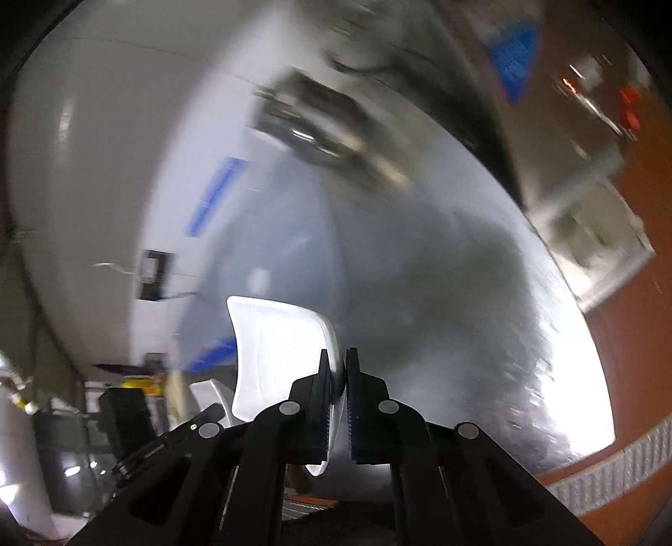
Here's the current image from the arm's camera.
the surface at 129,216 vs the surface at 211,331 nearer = surface at 129,216
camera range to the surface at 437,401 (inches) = 8
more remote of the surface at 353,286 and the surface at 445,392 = surface at 353,286
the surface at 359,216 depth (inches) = 12
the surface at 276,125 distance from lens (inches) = 10
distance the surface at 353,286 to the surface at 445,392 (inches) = 6
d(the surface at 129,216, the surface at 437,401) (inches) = 26
